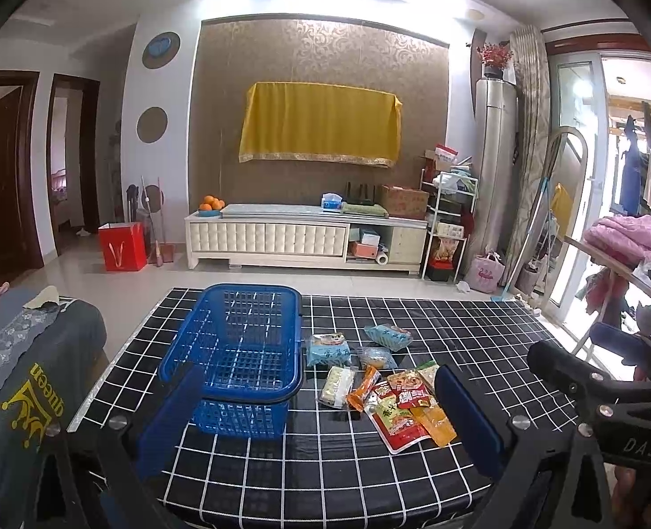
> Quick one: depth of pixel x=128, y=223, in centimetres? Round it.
About 167 cm from the camera.
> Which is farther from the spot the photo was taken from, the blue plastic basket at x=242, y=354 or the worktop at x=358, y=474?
Farther: the blue plastic basket
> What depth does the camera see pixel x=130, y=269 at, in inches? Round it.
68 in from the camera.
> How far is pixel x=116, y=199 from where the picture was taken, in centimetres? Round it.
Close to 262 cm.
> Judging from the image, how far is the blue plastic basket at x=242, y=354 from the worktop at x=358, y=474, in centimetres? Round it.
Roughly 32 cm.
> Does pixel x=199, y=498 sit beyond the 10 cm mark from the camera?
Yep
